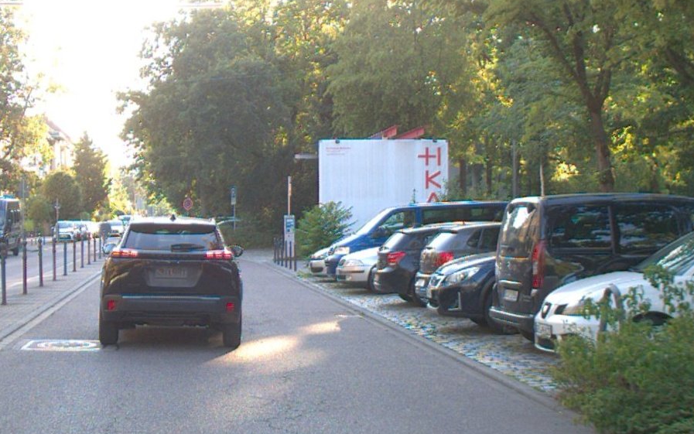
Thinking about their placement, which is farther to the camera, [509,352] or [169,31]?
[169,31]

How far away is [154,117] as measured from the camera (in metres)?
68.3

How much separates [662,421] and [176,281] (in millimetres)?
6684

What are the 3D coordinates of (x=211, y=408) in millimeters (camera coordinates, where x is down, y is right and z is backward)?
(1513, -1125, -10337)

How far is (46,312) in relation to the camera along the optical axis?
20134 millimetres

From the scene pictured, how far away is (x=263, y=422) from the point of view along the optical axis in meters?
9.74

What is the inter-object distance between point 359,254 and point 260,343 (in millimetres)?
12217

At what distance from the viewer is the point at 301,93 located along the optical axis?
78.1 m

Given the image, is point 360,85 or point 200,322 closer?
point 200,322

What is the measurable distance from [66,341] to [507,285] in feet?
18.1

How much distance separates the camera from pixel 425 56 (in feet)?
173

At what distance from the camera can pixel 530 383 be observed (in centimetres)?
1225

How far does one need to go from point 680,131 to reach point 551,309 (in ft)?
121

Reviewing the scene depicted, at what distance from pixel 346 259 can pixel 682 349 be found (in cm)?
1983

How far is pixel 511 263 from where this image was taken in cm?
1562

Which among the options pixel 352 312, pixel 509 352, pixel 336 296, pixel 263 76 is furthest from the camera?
pixel 263 76

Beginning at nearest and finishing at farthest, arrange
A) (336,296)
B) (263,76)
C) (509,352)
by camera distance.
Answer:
(509,352) < (336,296) < (263,76)

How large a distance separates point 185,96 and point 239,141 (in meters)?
3.83

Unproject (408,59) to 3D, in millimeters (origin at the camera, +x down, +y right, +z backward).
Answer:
(-5833, 2345, -49141)

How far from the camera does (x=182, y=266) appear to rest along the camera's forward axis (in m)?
14.3

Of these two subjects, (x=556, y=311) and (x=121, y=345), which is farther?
(x=121, y=345)

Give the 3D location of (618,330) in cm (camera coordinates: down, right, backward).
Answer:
(84, 210, -999)

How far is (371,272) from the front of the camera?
27.8m
